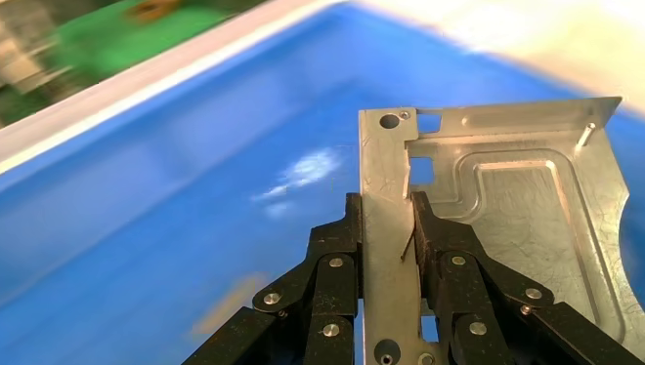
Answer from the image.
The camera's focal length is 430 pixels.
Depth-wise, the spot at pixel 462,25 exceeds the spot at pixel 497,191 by 0.340 meters.
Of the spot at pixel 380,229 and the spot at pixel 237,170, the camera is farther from the spot at pixel 237,170.
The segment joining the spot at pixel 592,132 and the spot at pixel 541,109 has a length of 0.026 meters.
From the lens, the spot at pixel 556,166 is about 0.175 meters away.
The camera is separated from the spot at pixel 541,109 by 0.177 meters.
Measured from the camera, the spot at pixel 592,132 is 0.178 meters away.
